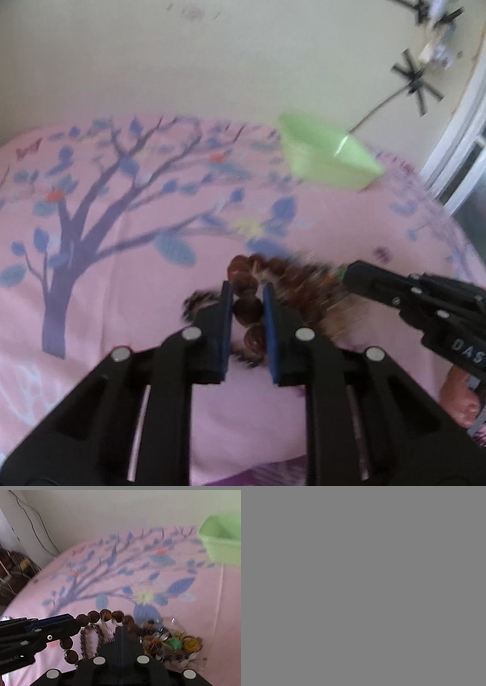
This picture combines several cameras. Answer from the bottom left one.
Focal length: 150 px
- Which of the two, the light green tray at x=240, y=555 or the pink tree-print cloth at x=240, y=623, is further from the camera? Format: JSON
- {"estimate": "light green tray"}
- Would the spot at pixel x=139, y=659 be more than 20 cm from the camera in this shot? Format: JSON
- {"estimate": false}
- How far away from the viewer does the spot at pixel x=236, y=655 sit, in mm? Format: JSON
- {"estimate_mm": 108}
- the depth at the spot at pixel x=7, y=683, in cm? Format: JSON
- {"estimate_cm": 18.4}
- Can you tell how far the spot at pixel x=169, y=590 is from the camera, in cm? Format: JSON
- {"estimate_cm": 22.0}
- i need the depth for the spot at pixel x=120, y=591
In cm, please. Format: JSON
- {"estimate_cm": 26.2}
